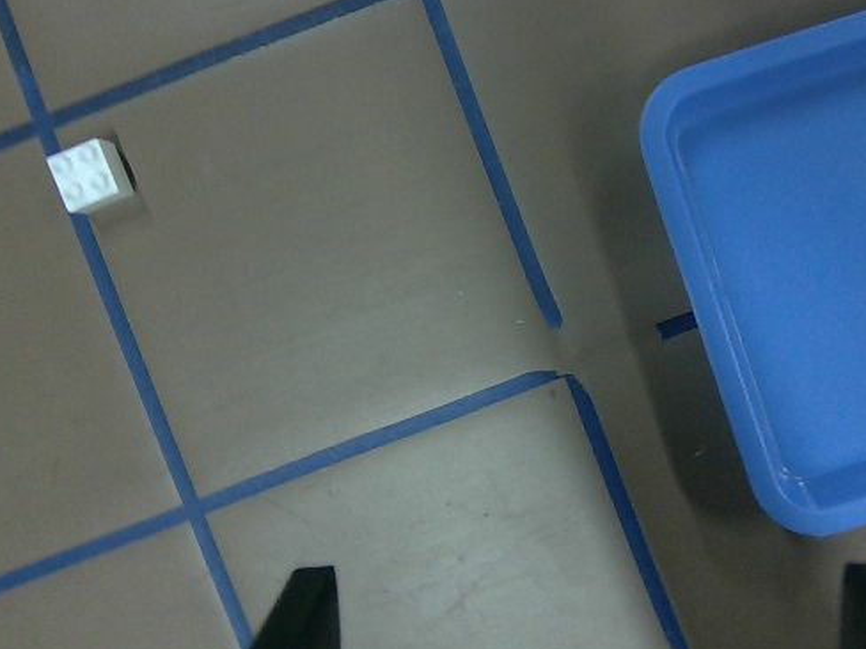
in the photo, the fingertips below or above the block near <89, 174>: Below.
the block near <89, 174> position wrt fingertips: 26.5 cm left / 8.5 cm up / 32.0 cm forward.
